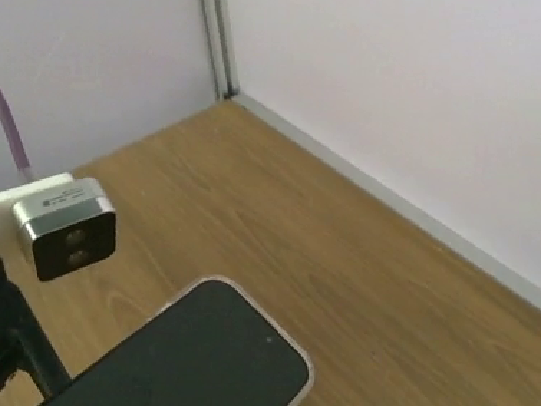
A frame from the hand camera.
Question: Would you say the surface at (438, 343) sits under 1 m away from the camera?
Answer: yes

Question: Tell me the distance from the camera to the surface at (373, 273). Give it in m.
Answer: 0.540 m

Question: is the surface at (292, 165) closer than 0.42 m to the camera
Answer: no

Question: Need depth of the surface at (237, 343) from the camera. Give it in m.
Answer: 0.261 m

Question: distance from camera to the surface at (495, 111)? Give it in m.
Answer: 0.478 m

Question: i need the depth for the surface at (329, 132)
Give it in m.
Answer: 0.700 m

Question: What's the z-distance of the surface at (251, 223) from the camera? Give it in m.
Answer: 0.610 m

